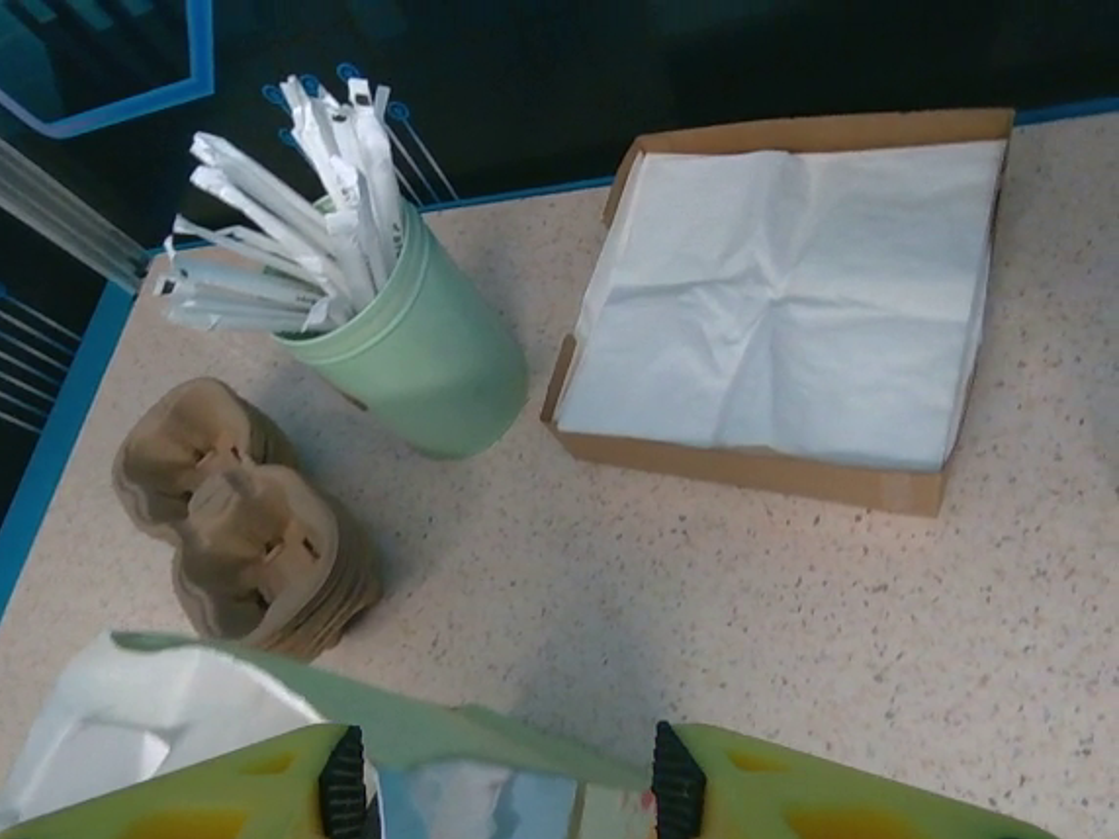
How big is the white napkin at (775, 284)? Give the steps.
True span ~ 21.3 cm
Edge pixels: (596, 264), (981, 309)
Span in pixels = sqrt((981 - 596)**2 + (309 - 264)**2) = 388 px
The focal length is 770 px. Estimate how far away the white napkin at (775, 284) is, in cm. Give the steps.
Depth = focal length * true span / span in pixels = 770 * 21.3 / 388 = 42.3 cm
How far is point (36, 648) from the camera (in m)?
0.65
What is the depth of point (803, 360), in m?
0.40
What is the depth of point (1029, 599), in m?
0.35
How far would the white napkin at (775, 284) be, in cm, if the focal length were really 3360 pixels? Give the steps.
Depth = focal length * true span / span in pixels = 3360 * 21.3 / 388 = 184.5 cm
